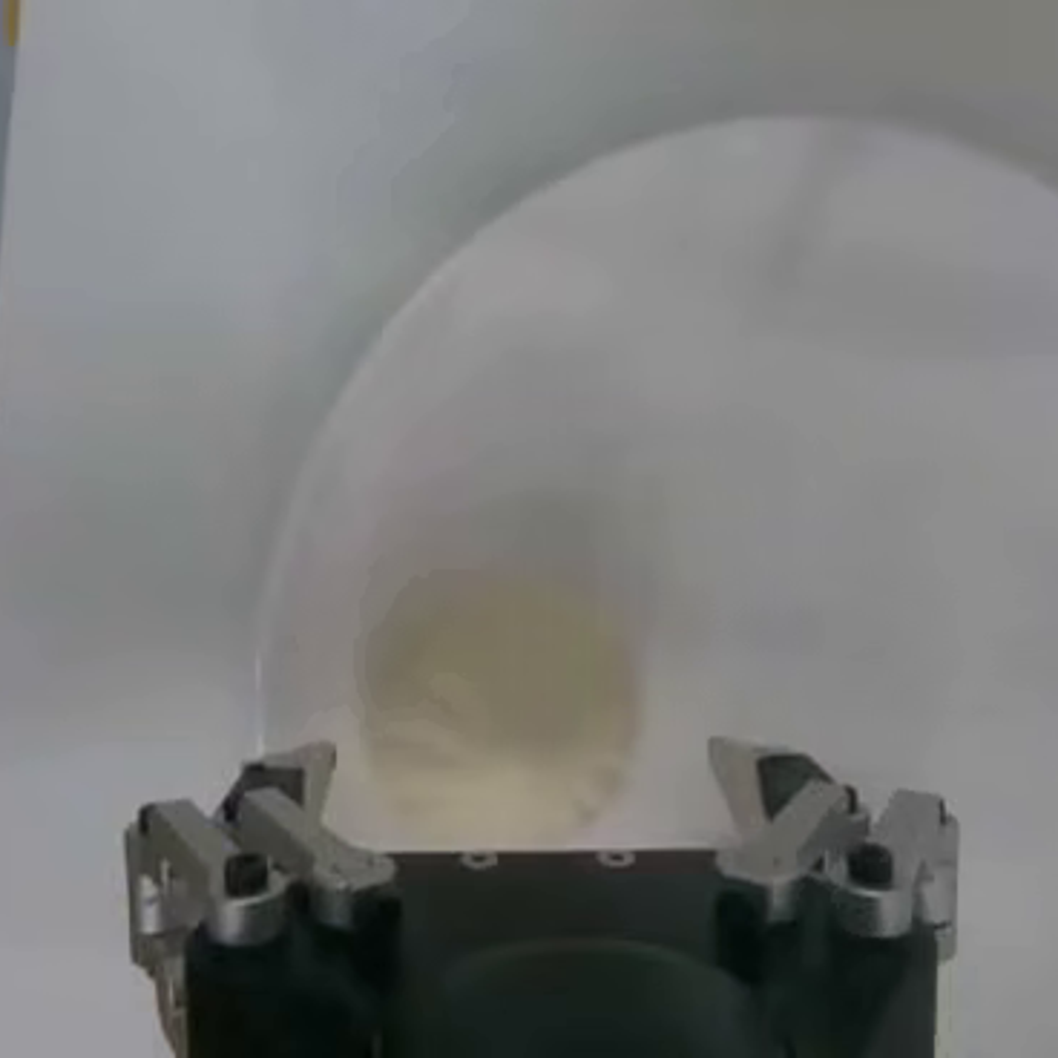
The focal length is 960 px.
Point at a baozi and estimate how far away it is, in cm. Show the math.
Pixel: (501, 682)
Edges: (355, 707), (639, 707)
Apparent size = 639 - 355 = 284 px
Physical size: about 8.2 cm
Distance from the camera = focal length * physical size / apparent size = 960 * 8.2 / 284 = 27.7 cm
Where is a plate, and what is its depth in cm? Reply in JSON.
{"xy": [935, 432], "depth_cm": 27.9}
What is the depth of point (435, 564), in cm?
26.9
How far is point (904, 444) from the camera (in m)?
0.279
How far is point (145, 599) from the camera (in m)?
0.269
